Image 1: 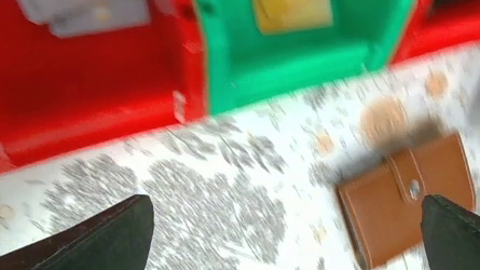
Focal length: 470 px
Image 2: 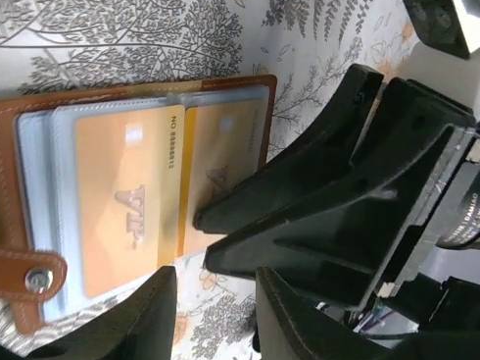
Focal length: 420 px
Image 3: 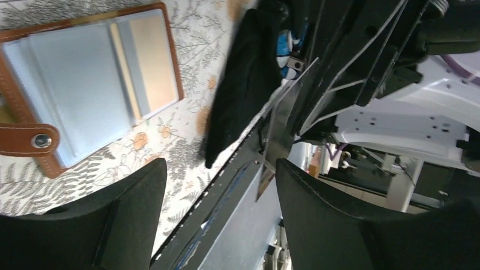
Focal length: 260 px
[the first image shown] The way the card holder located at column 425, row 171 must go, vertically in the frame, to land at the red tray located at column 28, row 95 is up.
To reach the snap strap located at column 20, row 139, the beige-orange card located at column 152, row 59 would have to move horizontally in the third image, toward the left.
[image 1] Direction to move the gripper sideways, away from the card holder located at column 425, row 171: left.
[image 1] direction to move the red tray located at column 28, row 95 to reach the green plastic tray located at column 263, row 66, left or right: right
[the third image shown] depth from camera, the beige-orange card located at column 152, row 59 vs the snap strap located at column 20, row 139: farther
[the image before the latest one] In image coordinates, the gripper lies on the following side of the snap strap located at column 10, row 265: right.
